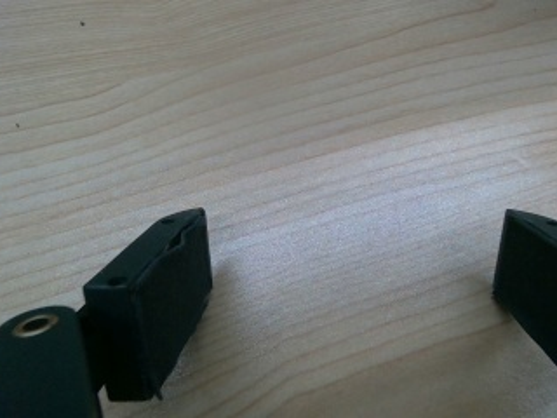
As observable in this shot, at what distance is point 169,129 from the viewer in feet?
0.44

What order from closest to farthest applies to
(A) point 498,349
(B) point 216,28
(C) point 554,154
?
(A) point 498,349 → (C) point 554,154 → (B) point 216,28

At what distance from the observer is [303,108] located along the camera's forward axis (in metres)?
0.13

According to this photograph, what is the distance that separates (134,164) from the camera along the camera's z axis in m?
0.13

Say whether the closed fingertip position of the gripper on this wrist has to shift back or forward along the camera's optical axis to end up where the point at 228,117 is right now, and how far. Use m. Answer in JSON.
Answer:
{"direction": "forward", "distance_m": 0.023}

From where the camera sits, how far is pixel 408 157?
121 millimetres

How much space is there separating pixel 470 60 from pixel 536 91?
27 millimetres

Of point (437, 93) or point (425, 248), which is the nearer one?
point (425, 248)

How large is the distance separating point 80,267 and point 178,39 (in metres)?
0.10

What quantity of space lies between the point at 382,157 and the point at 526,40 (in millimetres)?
86

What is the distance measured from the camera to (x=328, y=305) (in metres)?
0.10

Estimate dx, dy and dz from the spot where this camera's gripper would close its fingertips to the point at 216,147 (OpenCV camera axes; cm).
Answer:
(-4.1, -2.8, 1.7)

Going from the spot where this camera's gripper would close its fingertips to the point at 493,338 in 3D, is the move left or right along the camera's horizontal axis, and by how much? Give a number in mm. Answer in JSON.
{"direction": "right", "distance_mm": 34}

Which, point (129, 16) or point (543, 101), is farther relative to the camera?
point (129, 16)

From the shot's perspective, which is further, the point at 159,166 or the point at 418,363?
the point at 159,166

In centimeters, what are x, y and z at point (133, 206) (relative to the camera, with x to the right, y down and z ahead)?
(-4.4, -0.1, 12.1)

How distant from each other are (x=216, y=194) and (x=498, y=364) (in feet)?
0.30

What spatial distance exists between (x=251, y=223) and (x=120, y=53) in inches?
3.74

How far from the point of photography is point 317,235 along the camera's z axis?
0.11 metres

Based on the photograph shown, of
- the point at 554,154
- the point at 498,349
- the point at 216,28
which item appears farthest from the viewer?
the point at 216,28

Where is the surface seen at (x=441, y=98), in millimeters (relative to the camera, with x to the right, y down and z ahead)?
(59, -40, 132)

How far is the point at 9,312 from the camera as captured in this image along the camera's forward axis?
4.24 inches

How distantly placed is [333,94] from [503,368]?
0.10 meters

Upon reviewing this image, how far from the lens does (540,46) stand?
141 millimetres

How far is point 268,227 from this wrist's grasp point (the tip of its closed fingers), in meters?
0.02

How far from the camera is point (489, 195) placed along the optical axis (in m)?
0.11

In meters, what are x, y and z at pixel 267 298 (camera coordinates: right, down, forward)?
(-0.003, 0.024, 0.103)
